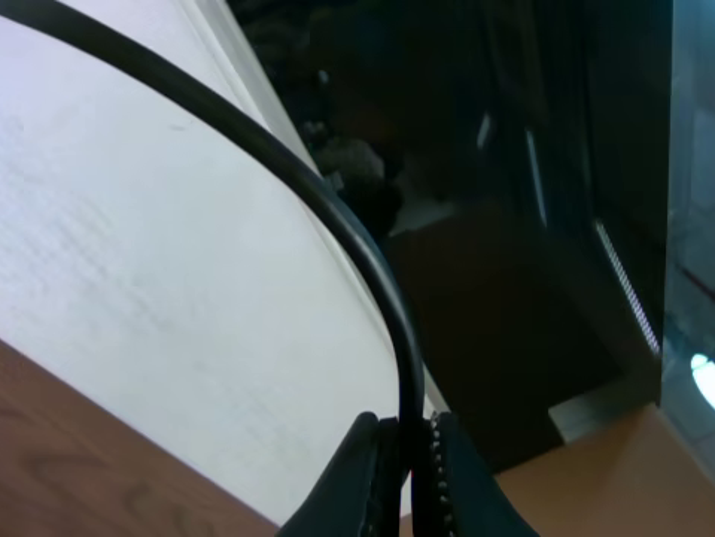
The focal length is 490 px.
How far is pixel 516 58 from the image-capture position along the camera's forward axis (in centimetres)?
63.0

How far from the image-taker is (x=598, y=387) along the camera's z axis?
3.430 ft

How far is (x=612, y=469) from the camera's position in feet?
2.932

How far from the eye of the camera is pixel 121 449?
25.18 inches

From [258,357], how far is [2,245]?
0.952ft

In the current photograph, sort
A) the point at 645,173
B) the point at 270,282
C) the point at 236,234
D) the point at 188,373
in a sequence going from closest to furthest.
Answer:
the point at 236,234 < the point at 270,282 < the point at 188,373 < the point at 645,173

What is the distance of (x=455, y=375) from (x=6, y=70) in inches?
28.92

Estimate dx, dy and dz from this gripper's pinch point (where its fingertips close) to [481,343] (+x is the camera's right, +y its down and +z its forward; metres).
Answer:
(0.221, 0.105, 0.779)

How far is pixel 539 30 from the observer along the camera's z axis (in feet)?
2.046

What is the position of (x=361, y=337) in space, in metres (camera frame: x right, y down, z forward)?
(0.007, 0.093, 0.652)

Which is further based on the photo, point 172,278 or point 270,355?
point 270,355

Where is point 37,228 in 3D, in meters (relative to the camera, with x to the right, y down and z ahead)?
(-0.298, -0.037, 0.485)

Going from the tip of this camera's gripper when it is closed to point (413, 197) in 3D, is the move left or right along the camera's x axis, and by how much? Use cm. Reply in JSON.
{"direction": "right", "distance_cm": 7.0}

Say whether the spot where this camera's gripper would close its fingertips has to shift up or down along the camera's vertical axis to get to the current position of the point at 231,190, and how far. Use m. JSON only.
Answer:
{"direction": "up", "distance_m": 0.111}

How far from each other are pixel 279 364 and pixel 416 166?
0.322 m

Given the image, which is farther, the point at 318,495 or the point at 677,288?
the point at 677,288

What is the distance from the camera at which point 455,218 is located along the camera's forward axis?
0.728 m

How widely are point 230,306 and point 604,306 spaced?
793mm

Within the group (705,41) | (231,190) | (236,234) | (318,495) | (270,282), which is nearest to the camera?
(318,495)

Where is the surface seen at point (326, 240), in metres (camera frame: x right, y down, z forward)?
(-0.032, -0.031, 0.547)

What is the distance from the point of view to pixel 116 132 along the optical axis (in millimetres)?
441

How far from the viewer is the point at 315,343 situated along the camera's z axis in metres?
0.644

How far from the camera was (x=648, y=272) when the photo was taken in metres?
0.969

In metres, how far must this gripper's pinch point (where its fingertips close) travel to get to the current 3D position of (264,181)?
0.426

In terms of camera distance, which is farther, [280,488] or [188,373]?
[280,488]

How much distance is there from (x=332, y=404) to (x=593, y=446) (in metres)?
0.580

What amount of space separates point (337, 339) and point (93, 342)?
281mm
